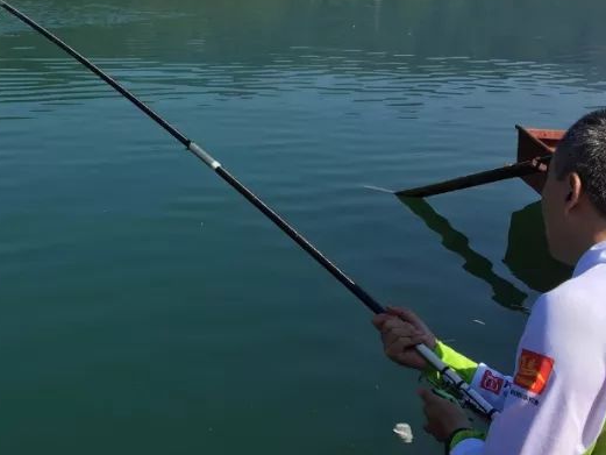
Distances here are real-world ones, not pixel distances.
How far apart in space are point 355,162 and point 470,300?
5.08 meters

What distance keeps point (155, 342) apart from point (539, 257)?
5.38m

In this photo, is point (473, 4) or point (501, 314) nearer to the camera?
point (501, 314)

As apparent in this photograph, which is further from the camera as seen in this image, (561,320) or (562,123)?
(562,123)

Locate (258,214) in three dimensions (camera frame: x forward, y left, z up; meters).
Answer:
(10.75, 0.57, 0.17)

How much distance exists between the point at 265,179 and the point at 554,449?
9873 millimetres

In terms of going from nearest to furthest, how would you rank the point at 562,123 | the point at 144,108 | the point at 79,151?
the point at 144,108
the point at 79,151
the point at 562,123

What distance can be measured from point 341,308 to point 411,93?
12773 mm

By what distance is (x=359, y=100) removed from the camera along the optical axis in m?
18.9

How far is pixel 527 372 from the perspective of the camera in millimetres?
2711

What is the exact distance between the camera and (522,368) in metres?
2.72

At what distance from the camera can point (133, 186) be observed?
37.5 ft

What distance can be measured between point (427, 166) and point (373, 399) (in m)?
7.62

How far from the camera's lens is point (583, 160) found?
3.04m

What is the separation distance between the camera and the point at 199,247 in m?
9.58

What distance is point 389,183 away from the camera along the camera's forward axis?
12.9 metres

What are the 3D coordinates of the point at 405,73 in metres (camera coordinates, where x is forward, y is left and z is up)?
(23.30, -2.78, 4.23)

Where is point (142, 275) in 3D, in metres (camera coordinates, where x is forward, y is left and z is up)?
(8.68, 1.67, -0.50)

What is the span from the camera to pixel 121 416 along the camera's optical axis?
628 centimetres

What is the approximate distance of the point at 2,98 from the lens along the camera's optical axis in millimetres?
16067

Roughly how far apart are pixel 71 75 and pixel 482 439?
17.2 meters

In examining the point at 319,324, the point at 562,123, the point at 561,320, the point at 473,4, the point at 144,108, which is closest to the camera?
the point at 561,320

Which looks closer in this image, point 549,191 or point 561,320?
point 561,320
